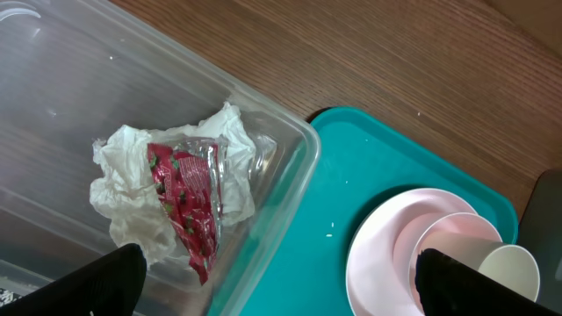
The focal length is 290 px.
1. Relative to the hand, does the white cup at (504, 262) fall on the left or right?
1. left
2. right
2. right
2. How far should the end effector advance along its axis to be level with the white cup at (504, 262)?
1. 4.7 in
2. 9.6 in
1. 4.7 in
